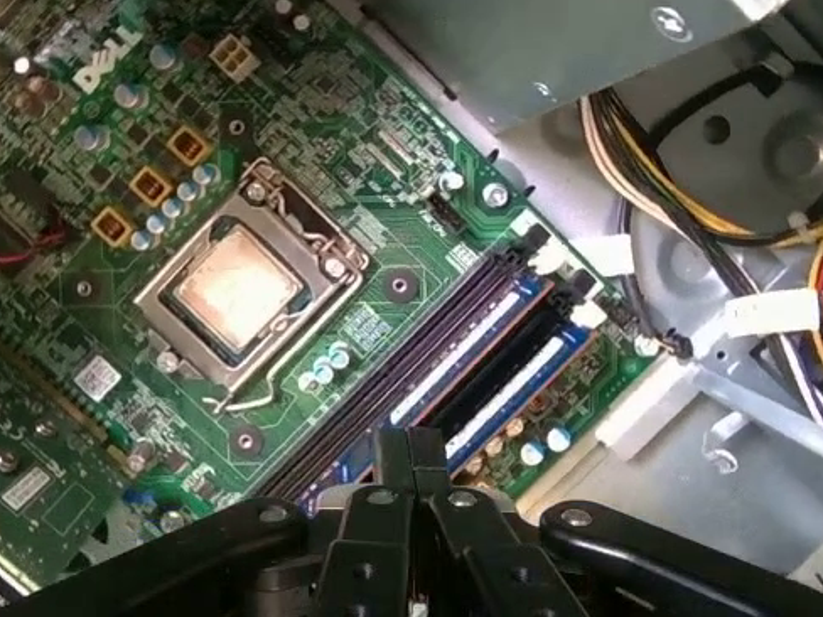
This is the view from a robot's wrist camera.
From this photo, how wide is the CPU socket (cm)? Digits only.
7
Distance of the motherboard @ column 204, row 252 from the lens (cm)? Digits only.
22
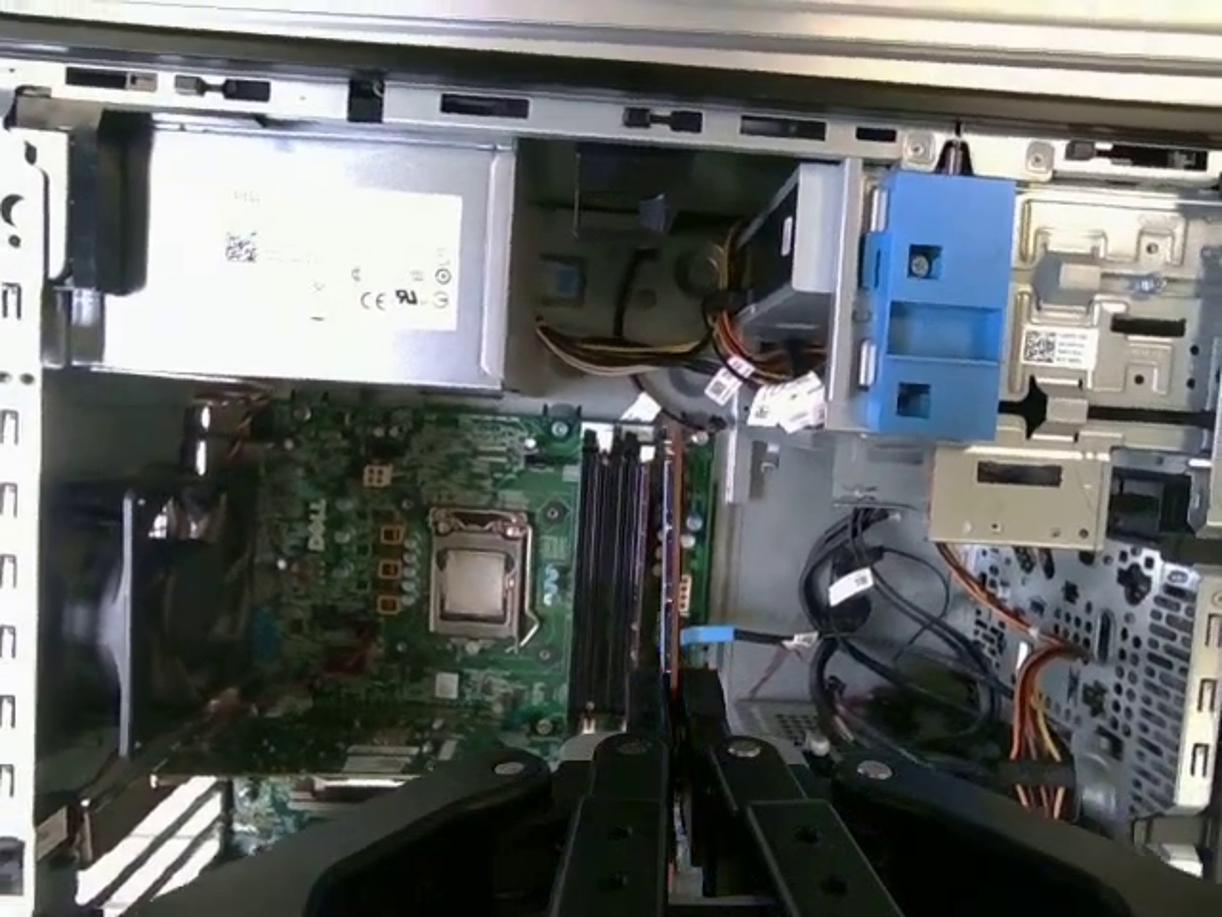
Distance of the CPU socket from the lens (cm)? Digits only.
39
